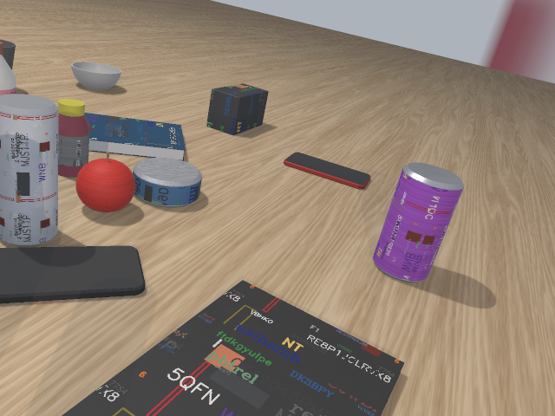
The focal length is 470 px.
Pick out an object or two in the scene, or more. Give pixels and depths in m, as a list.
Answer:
- box [237,108]: 0.868 m
- bowl [94,78]: 0.947 m
- can [166,182]: 0.558 m
- book [134,137]: 0.720 m

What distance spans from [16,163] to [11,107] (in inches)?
1.89

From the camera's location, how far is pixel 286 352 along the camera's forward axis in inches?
14.58

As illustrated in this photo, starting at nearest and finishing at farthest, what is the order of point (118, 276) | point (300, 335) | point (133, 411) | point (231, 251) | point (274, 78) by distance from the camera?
1. point (133, 411)
2. point (300, 335)
3. point (118, 276)
4. point (231, 251)
5. point (274, 78)

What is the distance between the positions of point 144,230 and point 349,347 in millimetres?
256

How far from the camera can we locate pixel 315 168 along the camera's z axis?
2.590 ft

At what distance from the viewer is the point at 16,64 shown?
103.7cm

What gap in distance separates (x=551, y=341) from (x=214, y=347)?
35.2 cm

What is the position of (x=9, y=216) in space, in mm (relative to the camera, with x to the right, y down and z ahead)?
(-242, 8, 425)

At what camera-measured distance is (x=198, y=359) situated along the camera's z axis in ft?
1.131

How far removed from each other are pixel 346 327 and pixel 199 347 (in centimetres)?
14.5

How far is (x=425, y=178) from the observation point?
482mm

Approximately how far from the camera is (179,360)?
0.340 m

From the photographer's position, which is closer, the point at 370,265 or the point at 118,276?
the point at 118,276

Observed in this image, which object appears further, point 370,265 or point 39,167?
point 370,265

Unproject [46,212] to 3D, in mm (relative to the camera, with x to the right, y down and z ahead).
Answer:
(-216, 5, 439)

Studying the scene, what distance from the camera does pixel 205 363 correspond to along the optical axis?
34.3cm

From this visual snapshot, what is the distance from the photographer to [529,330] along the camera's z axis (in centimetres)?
49.1
